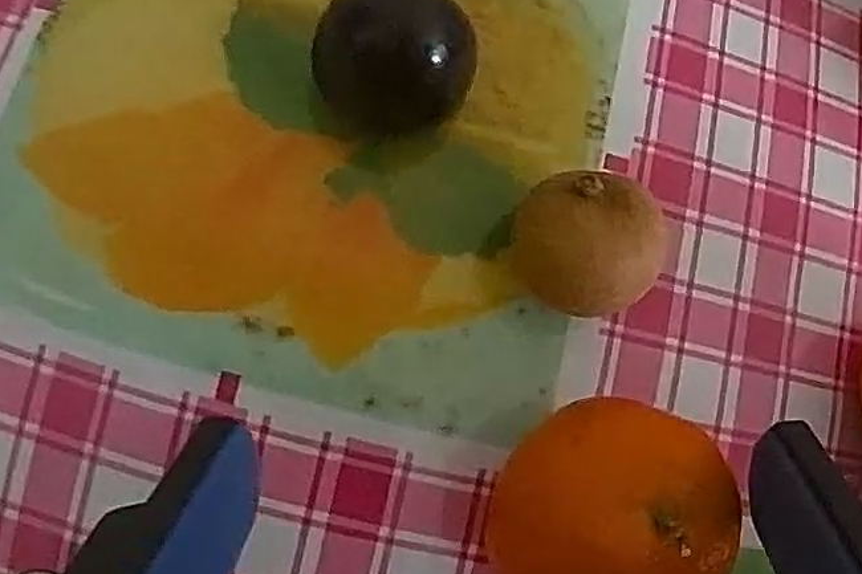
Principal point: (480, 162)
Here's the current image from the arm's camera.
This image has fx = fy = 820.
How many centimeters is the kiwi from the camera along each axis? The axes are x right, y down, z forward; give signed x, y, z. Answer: (1.4, 0.5, 13.0)
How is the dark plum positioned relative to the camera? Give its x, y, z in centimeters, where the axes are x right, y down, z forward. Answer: (-1.7, -2.5, 13.0)
